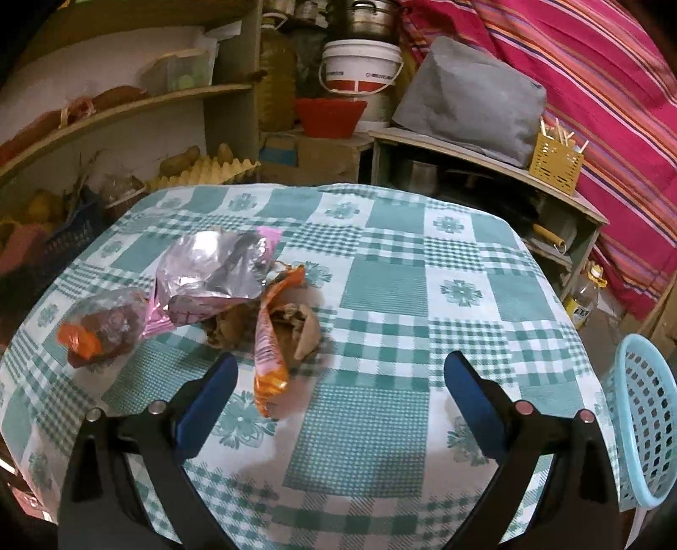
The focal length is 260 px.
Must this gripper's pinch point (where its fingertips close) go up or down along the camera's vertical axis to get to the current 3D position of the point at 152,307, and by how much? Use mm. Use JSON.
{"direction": "up", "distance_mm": 18}

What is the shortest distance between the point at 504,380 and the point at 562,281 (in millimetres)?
752

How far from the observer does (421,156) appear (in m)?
0.766

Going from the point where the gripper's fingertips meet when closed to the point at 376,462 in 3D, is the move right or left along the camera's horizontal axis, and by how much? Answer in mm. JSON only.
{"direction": "right", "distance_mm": 21}

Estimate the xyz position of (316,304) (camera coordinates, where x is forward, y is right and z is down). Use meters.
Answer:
(0.228, -0.020, 0.024)

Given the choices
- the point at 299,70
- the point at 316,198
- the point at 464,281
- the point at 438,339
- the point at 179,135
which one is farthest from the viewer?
the point at 299,70

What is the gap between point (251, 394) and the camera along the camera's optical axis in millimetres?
158

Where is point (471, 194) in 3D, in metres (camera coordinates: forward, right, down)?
(0.854, 0.491, -0.310)

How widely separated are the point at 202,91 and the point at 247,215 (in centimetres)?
44.3

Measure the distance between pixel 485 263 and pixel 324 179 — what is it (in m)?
0.521

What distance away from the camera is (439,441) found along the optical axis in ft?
0.443

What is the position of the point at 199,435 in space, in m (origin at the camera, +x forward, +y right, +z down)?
(0.066, -0.047, 0.053)

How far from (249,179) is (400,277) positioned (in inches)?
25.80

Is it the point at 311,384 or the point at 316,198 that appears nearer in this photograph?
the point at 311,384

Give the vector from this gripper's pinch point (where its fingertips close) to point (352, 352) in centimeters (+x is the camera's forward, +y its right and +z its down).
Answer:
(6.2, 0.8, 2.0)

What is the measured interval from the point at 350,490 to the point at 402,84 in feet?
3.600

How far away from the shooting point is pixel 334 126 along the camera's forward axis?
0.683 m

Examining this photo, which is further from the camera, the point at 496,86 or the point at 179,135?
the point at 179,135

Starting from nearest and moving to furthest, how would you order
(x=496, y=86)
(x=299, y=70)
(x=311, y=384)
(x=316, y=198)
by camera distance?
(x=311, y=384)
(x=316, y=198)
(x=496, y=86)
(x=299, y=70)

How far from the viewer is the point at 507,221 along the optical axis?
668 mm

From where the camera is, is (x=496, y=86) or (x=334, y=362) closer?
(x=334, y=362)

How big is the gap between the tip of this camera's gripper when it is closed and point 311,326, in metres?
0.038

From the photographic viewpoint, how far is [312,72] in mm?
809

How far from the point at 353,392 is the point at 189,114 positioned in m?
0.978

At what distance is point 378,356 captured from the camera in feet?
0.620

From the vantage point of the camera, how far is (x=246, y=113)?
2.133 feet

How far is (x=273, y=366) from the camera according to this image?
0.415ft
